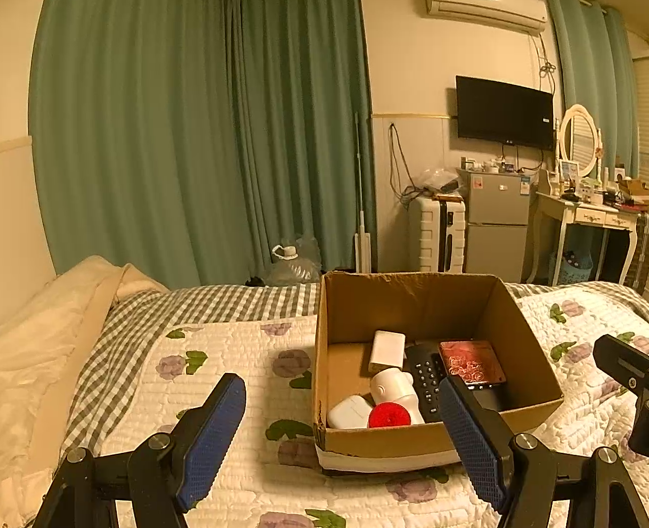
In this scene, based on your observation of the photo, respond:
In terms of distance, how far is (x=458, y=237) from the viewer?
1658mm

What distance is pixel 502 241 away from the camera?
1641mm

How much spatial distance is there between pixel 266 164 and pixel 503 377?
6.971 feet

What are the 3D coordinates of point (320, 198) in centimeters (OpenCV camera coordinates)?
(-2.9, -46.0, 216.6)

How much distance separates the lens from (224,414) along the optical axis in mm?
91

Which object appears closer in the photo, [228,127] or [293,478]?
[293,478]

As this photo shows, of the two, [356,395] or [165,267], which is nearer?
[356,395]

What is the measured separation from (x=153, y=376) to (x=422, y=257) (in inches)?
62.81

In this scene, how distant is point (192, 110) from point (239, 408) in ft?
5.784

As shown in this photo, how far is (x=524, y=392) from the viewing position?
257 mm

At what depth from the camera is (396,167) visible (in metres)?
1.996

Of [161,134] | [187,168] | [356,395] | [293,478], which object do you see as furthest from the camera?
[187,168]

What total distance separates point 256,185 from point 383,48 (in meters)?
1.329

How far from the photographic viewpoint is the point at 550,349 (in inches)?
13.75

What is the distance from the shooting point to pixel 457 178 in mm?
1629

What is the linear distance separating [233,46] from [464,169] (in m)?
1.817

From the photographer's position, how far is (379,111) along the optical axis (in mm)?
1901

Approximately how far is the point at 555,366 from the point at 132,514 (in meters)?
0.520

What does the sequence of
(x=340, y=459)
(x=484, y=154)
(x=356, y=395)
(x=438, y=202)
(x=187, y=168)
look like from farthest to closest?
(x=484, y=154), (x=438, y=202), (x=187, y=168), (x=356, y=395), (x=340, y=459)

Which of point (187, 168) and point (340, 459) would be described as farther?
point (187, 168)

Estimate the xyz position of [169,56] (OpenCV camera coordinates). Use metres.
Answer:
(-0.784, -1.068, 1.183)

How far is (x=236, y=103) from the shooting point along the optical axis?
1.945 m

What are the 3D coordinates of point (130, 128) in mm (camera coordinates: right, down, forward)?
(-809, -586, 1035)
